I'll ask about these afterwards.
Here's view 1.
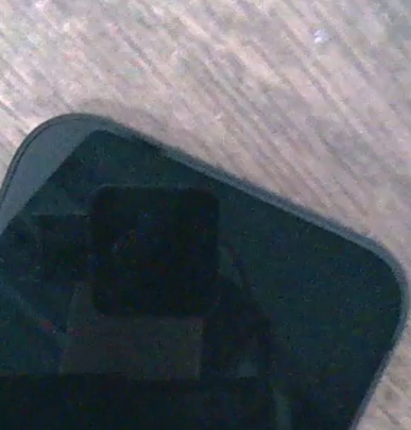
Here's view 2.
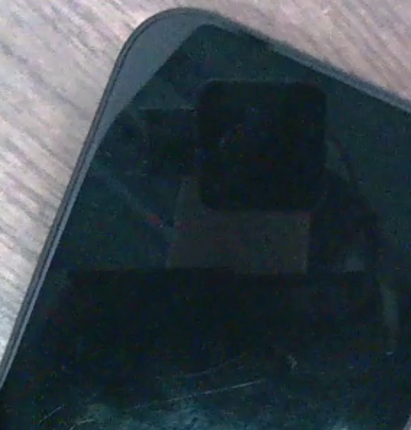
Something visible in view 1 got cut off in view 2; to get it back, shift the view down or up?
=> Up
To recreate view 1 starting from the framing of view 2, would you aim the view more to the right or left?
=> Right
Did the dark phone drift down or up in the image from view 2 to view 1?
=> Down
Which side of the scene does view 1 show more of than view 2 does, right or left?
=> Right
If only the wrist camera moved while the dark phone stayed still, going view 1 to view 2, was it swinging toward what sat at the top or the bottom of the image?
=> The bottom
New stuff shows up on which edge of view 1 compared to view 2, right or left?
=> Right
